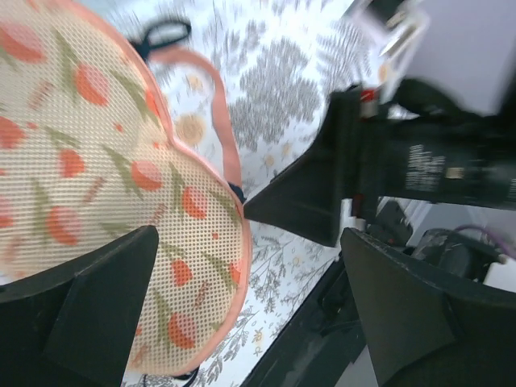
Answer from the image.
Question: If the white label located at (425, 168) were picked up and set down at the bag located at (95, 168), which way would it have moved across the image: left or right?
Answer: left

Question: Would the gripper fingertips undershoot the bag located at (95, 168) given a forward move of 50 mm? Answer yes or no.
Answer: Yes

